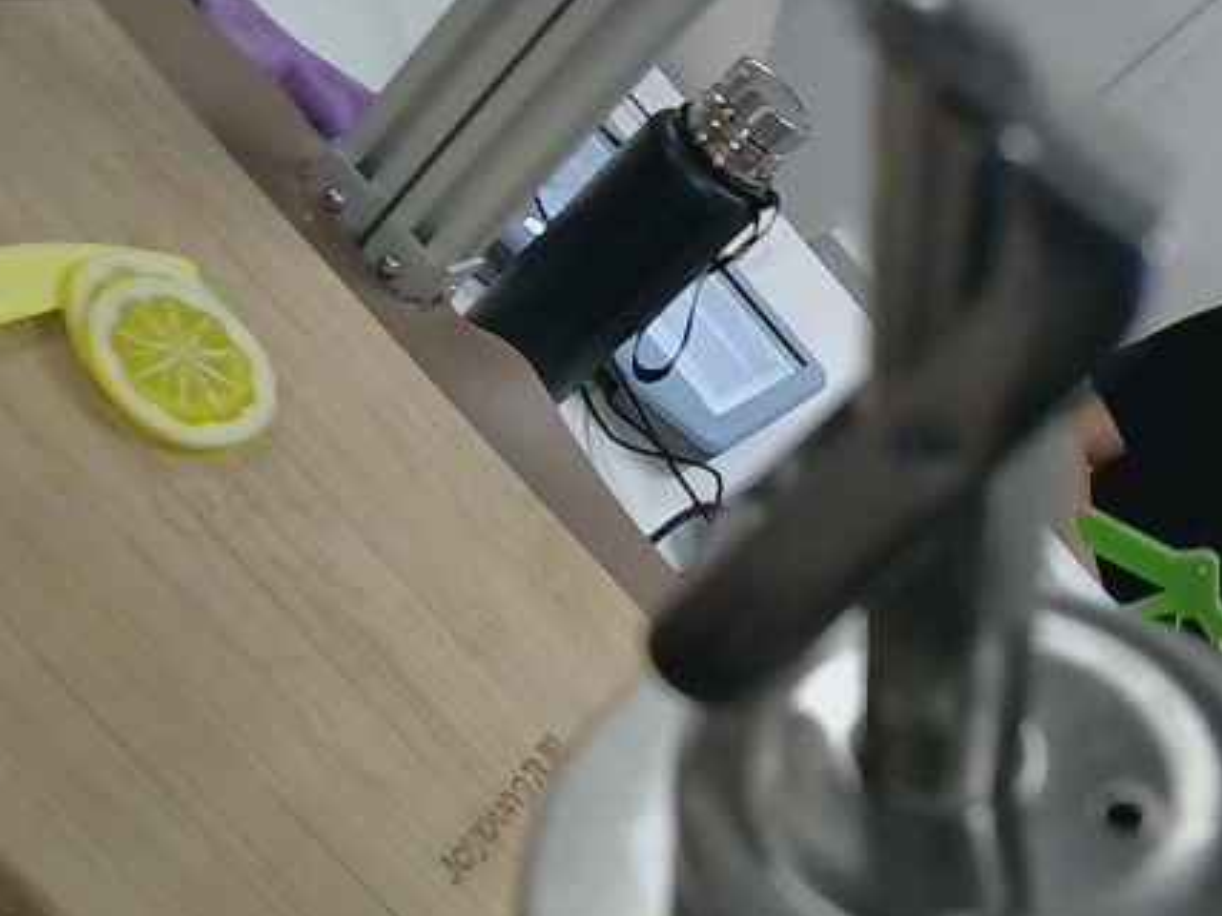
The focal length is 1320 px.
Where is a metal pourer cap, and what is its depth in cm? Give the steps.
Position in the image: (748, 118)
Edges: (711, 162), (786, 87)
Span in pixels = √((786 - 711)² + (162 - 87)²) = 106 px
Actual span ≈ 5.1 cm
Depth = focal length × actual span / span in pixels = 1320 × 5.1 / 106 = 63.5 cm
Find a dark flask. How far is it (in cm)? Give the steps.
Position in the image: (682, 187)
Edges: (599, 174), (700, 275)
Span in pixels = √((700 - 599)² + (275 - 174)²) = 143 px
Actual span ≈ 6.8 cm
Depth = focal length × actual span / span in pixels = 1320 × 6.8 / 143 = 62.8 cm
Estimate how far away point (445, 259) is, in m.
0.513
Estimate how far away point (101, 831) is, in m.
0.302
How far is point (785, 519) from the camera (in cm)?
13.5
